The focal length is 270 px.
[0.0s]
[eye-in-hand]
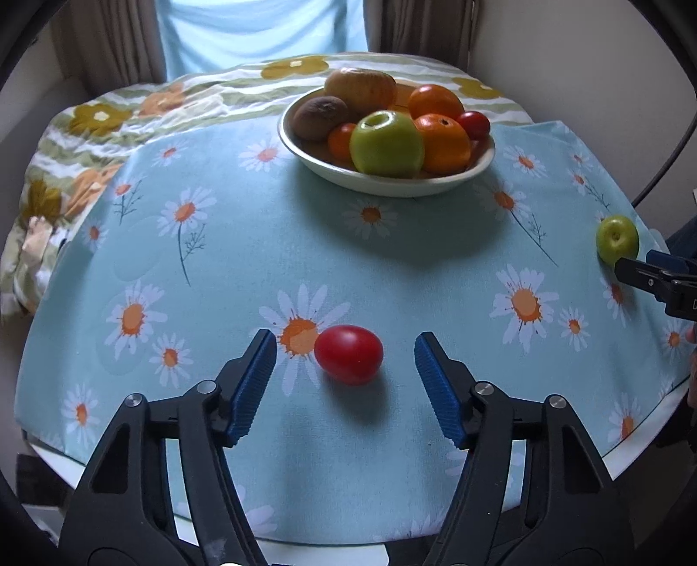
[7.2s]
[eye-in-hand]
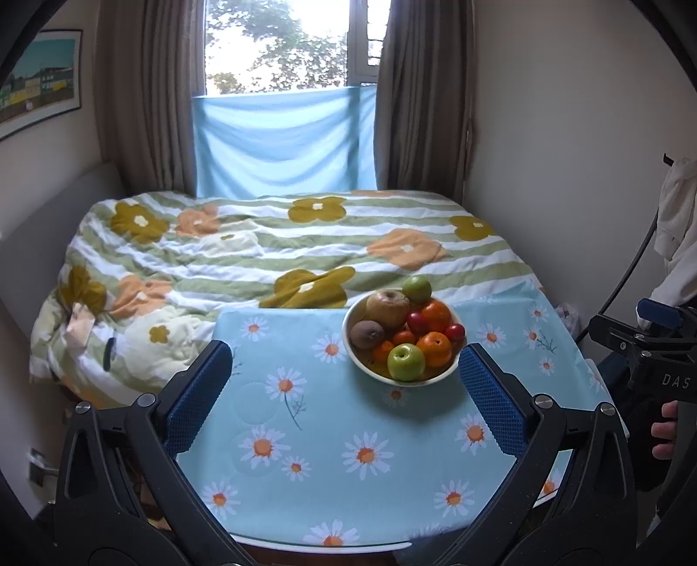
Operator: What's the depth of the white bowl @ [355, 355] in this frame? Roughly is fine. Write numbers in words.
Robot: fifteen inches
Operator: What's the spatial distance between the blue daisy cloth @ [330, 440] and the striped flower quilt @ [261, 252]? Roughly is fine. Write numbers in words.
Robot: thirty-one inches
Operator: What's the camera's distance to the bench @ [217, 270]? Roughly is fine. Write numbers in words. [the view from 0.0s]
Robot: seven inches
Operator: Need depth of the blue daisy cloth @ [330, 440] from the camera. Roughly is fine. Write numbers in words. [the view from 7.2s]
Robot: twelve inches
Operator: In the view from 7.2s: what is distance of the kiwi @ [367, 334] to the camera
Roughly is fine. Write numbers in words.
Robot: fifteen inches
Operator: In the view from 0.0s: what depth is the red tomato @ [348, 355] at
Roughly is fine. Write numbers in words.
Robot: five inches
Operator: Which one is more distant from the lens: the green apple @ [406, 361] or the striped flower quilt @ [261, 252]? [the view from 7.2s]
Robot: the striped flower quilt
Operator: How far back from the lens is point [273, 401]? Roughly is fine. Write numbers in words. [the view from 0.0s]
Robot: five inches
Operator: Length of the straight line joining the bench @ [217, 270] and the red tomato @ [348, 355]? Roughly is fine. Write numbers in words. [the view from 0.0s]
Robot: four inches
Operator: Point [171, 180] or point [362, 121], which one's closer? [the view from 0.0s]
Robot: point [362, 121]
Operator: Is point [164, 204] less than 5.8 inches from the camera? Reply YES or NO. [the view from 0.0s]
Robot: NO
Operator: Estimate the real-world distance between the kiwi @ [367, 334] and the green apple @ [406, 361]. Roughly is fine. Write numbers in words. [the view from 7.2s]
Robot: three inches
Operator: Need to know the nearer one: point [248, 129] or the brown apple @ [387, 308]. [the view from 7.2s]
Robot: the brown apple @ [387, 308]
